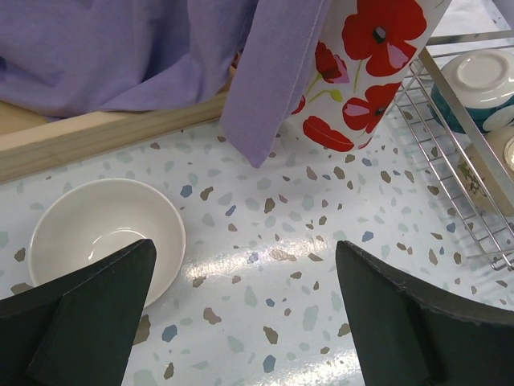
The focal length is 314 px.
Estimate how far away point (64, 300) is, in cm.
7.9
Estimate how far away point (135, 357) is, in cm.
27.5
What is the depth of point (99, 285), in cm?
9.6
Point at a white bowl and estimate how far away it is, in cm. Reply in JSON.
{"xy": [103, 233], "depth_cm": 30.4}
